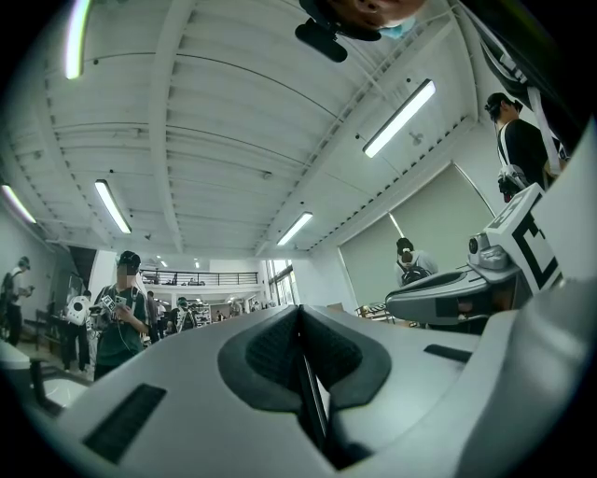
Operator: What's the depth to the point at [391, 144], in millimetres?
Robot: 2112
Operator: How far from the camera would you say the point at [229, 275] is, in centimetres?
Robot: 510.0
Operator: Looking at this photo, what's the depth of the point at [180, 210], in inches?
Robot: 92.1
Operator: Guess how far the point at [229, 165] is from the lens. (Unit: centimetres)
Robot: 191.6
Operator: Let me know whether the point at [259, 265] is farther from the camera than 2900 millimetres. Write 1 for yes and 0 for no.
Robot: 1
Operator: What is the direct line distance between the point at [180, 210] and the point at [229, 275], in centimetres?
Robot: 346.5
